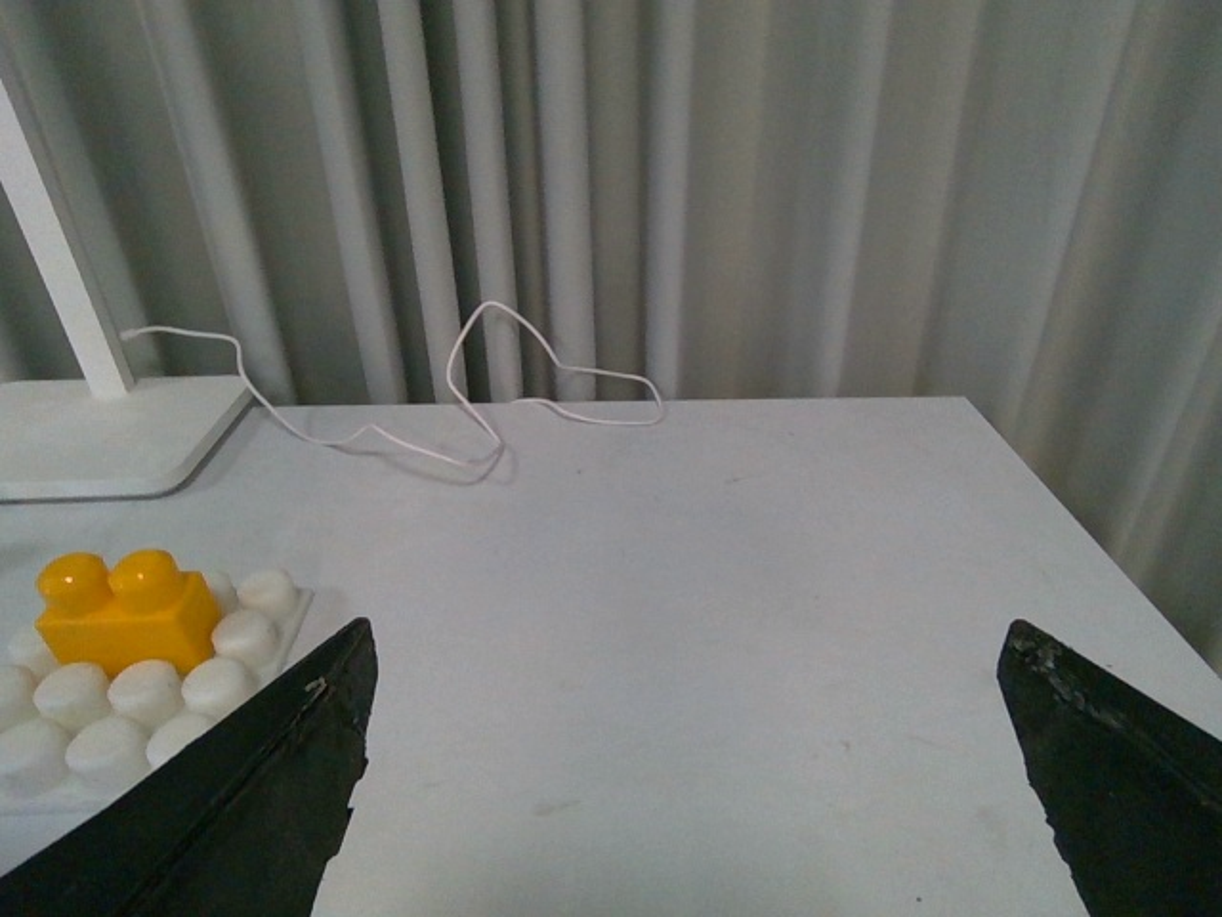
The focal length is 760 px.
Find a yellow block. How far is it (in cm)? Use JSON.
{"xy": [125, 606], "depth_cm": 32.3}
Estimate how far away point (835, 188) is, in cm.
56.0
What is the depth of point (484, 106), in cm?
51.5
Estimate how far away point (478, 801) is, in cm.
30.3
